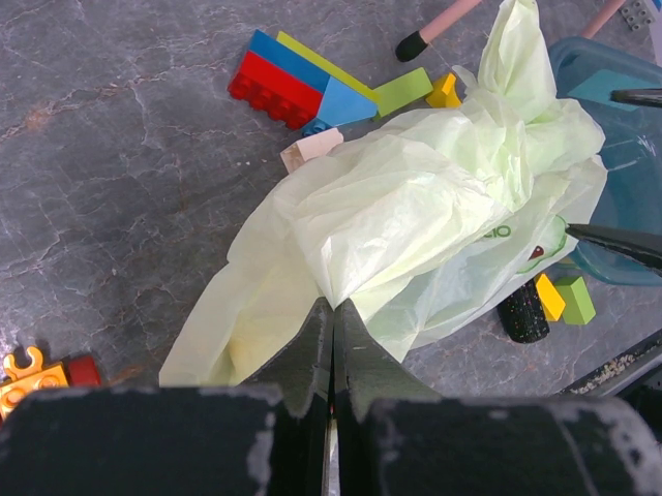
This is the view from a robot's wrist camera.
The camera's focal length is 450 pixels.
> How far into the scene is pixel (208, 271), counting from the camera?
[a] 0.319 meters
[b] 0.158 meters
a
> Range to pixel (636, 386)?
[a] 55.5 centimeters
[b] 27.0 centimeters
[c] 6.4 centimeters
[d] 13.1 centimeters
a
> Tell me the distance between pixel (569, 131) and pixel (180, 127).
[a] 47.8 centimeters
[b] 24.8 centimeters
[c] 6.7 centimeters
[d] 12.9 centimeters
b
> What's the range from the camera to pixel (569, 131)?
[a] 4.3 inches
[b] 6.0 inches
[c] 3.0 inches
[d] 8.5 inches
d
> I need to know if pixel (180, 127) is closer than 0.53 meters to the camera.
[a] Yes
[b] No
a
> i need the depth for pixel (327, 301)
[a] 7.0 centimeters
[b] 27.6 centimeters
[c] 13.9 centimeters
c
